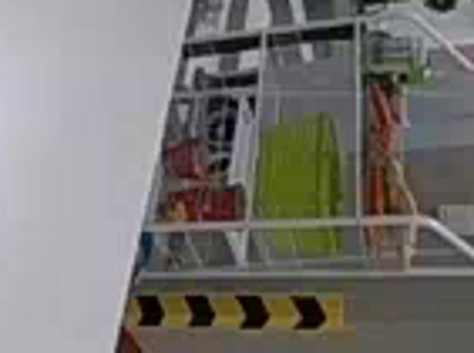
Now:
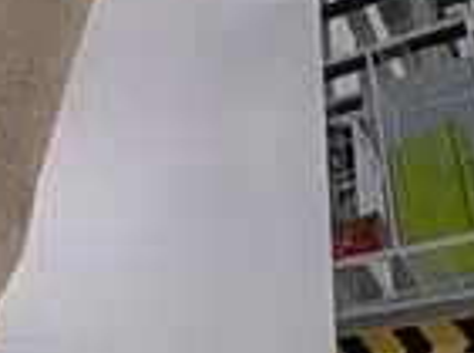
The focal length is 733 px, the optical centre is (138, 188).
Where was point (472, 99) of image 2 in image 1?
[345, 97]
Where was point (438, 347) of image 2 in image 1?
[274, 318]
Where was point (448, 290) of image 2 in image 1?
[288, 268]
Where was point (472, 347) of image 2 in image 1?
[303, 323]
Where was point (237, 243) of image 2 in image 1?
[45, 186]
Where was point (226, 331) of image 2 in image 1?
[14, 260]
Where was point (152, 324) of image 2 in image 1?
out of view
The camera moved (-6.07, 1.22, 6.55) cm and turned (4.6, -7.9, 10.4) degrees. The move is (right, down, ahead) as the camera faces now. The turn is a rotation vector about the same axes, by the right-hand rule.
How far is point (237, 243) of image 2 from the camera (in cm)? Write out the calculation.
In image 1: (45, 186)
Lens distortion: small
Without the rotation = (45, 186) rotated by (-4.6, 7.9, -10.4) degrees = (152, 252)
Disparity in x = 152 - 237 = -85 px
Pixels from centre = 152 - 138 = 14 px
Depth = (focal length * move right - pixels from centre * move ahead) / disparity = (733 * (-6.07) - 14 * 6.55) / (-85) = (-4449.31 - 91.7) / (-85) = -4541.01 / (-85) = 53.4 cm
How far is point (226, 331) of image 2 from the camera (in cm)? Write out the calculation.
In image 1: (14, 260)
Lens distortion: small
Without the rotation = (14, 260) rotated by (-4.6, 7.9, -10.4) degrees = (135, 331)
Disparity in x = 135 - 226 = -91 px
Pixels from centre = 135 - 138 = -3 px
Depth = (focal length * move right - pixels from centre * move ahead) / disparity = (733 * (-6.07) - (-3) * 6.55) / (-91) = (-4449.31 - (-19.65)) / (-91) = -4429.66 / (-91) = 48.7 cm
